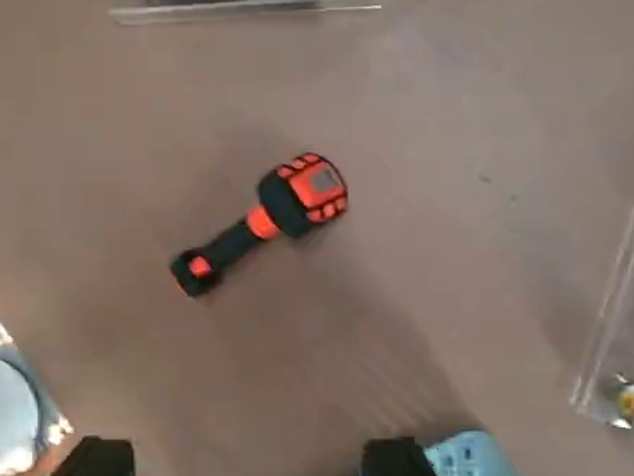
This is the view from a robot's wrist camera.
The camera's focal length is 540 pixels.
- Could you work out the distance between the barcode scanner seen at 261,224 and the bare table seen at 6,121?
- Around 36.1 centimeters
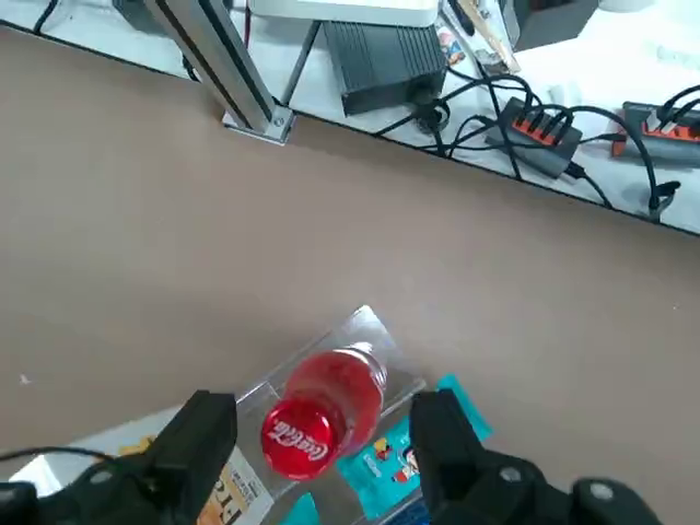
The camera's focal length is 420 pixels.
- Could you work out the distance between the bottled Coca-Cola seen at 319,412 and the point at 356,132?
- Around 42.3 centimeters
